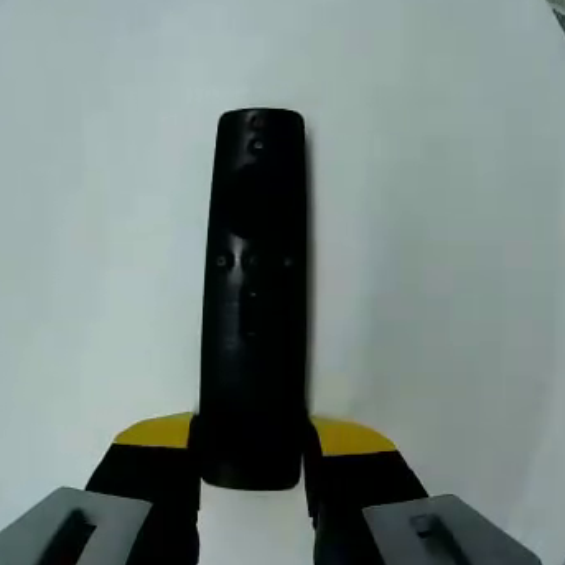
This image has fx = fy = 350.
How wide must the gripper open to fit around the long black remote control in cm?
3.5 cm, roughly.

